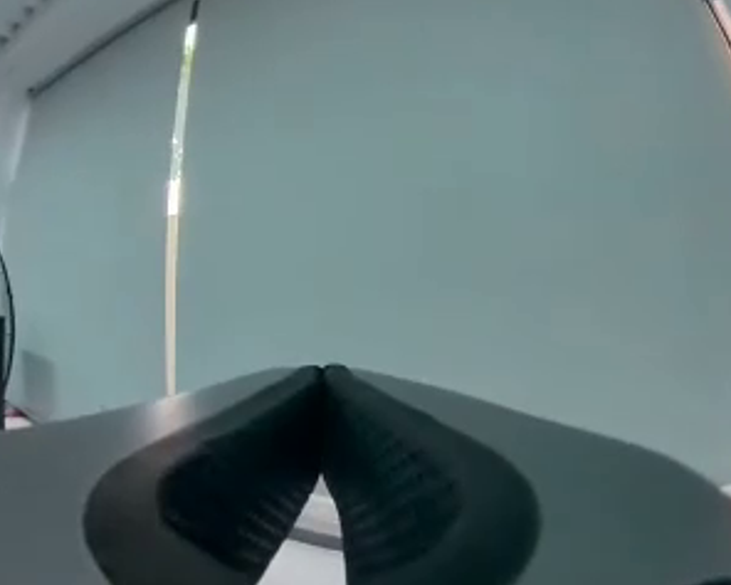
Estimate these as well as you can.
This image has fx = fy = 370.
So which is further, the spot at (312,95) or the spot at (122,341)?
(1) the spot at (312,95)
(2) the spot at (122,341)
2
Estimate the camera's range to the spot at (312,196).
(1) 67.6 centimeters
(2) 114.8 centimeters
2
Between the spot at (312,95) and the spot at (307,349), what's the distance?
(1) 34.5 centimeters
(2) 84.0 centimeters
(3) 53.8 centimeters
(4) 131.0 centimeters
2
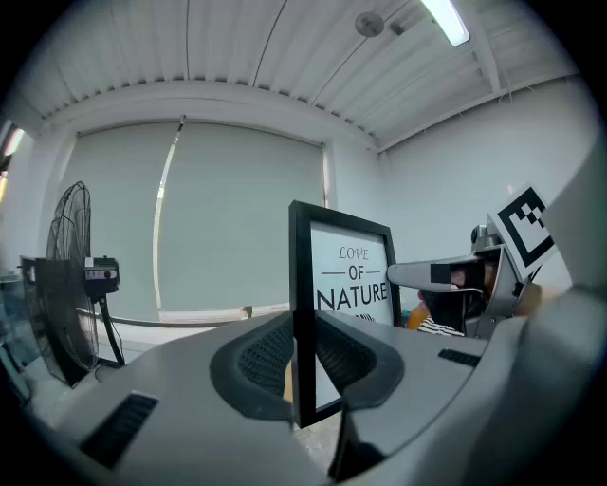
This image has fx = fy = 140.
So which is further, the spot at (218,208) or the spot at (353,167)?
(1) the spot at (218,208)
(2) the spot at (353,167)
2
Estimate the camera's range to the spot at (349,279).
(1) 30.7 centimeters
(2) 14.0 centimeters
2
Between the spot at (353,167) and the spot at (243,254), what's the distance?
(1) 331.9 centimeters
(2) 982.2 centimeters
(3) 570.9 centimeters
(4) 192.9 centimeters
4
